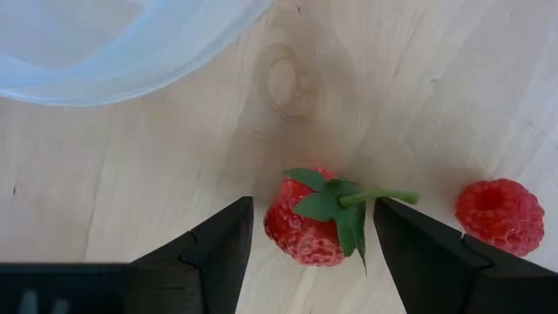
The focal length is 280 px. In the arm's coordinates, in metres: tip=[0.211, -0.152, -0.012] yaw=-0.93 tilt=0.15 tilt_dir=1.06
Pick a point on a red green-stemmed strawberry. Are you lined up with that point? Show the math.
Red green-stemmed strawberry: at (307, 221)
Spot straight below the gripper: (307, 208)
Offset right in the picture ≈ 0.000 m
Offset up in the picture ≈ 0.003 m
Picture right, in the arm's axes = (cos(yaw), sin(yaw)) = (cos(-0.93), sin(-0.93)) = (0.598, -0.802)
Picture up, in the arm's axes = (-sin(yaw), cos(yaw)) = (0.802, 0.598)
Move = offset right * picture right + offset up * picture up = 0.000 * (0.598, -0.802) + 0.003 * (0.802, 0.598) = (0.002, 0.002) m
New position = tip + move = (0.211, -0.152) + (0.002, 0.002) = (0.213, -0.150) m
Distance to move = sqrt(0.002^2 + 0.002^2) = 0.003 m
Lined up (within 0.02 m)? 0.003 < 0.02, so yes
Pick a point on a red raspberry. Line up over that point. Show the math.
Red raspberry: at (500, 216)
Spot straight below the gripper: (307, 208)
Offset right in the picture ≈ 0.061 m
Offset up in the picture ≈ 0.006 m, ignoring height (the point only appears below the landing spot because of the viewpoint)
Picture right, in the arm's axes = (cos(yaw), sin(yaw)) = (cos(-0.93), sin(-0.93)) = (0.598, -0.802)
Picture up, in the arm's axes = (-sin(yaw), cos(yaw)) = (0.802, 0.598)
Move = offset right * picture right + offset up * picture up = 0.061 * (0.598, -0.802) + 0.006 * (0.802, 0.598) = (0.041, -0.045) m
New position = tip + move = (0.211, -0.152) + (0.041, -0.045) = (0.252, -0.197) m
Distance to move = sqrt(0.041^2 + (-0.045)^2) = 0.061 m
Lined up already (within 0.02 m)? 0.061 >= 0.02, so no
